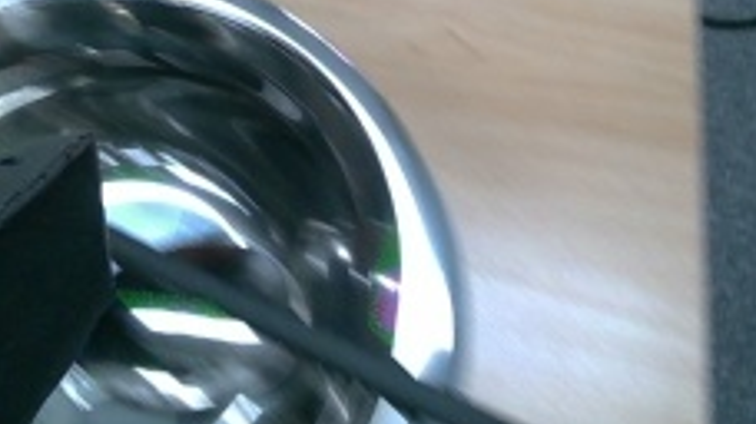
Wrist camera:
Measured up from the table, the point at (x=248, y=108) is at 3.1 centimeters.
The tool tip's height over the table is 7.8 centimeters.
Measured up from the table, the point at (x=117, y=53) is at 3.5 centimeters.
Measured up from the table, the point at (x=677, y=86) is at 0.0 centimeters.
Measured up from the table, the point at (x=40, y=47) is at 3.8 centimeters.
